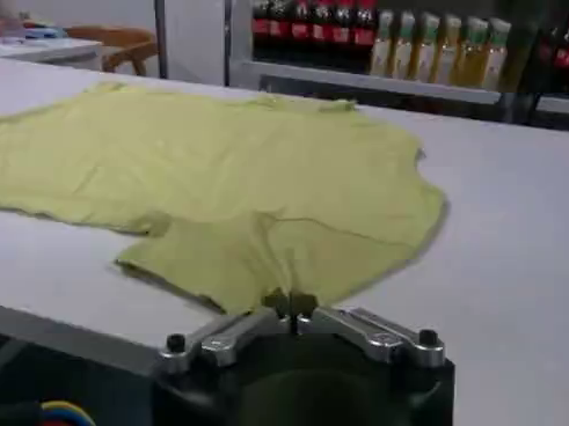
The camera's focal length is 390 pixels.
- How far from the camera would you say the surface at (457, 218) is?
- Measured from the camera, the surface at (457, 218) is 342 millimetres away.
- So which is further, the surface at (516, 163) or the surface at (245, 215)?
- Between the surface at (516, 163) and the surface at (245, 215), the greater distance from the camera belongs to the surface at (516, 163).
- Is the surface at (312, 200) nearer to the camera than the surface at (311, 39), or the other way round?
- Of the surface at (311, 39) and the surface at (312, 200), the camera is closer to the surface at (312, 200).
- Of the surface at (84, 114) and the surface at (146, 176), which has the smaller depth?
- Comparing how far the surface at (84, 114) and the surface at (146, 176) are from the camera, the nearer is the surface at (146, 176).
